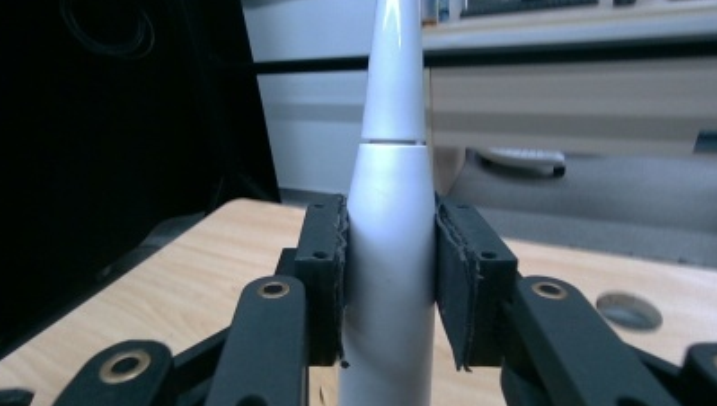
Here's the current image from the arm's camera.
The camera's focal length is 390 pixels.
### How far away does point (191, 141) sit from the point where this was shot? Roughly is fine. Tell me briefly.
Estimated at 1.5 m.

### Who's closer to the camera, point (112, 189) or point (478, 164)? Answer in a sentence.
The nearer one is point (112, 189).

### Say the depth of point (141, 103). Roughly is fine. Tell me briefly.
Somewhere near 1.3 m.

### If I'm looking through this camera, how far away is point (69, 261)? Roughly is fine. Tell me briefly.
About 1.1 m from the camera.

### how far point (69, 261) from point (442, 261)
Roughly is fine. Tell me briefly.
~1.4 m

